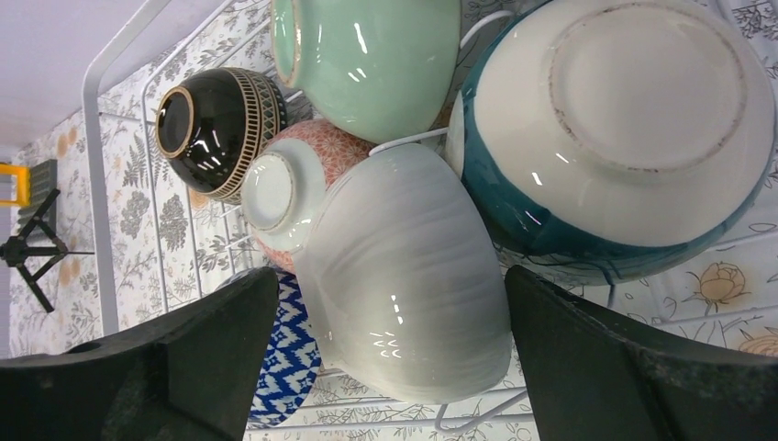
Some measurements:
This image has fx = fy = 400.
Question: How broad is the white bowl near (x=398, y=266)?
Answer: Width-wise, the white bowl near (x=398, y=266) comes in at 7.4cm.

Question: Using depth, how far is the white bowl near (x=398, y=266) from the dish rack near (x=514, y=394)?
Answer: The dish rack near (x=514, y=394) lies at a distance from the white bowl near (x=398, y=266) of about 15.0cm.

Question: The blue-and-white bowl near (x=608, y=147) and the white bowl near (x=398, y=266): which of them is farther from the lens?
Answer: In this photo, of the blue-and-white bowl near (x=608, y=147) and the white bowl near (x=398, y=266), the more distant one is the white bowl.

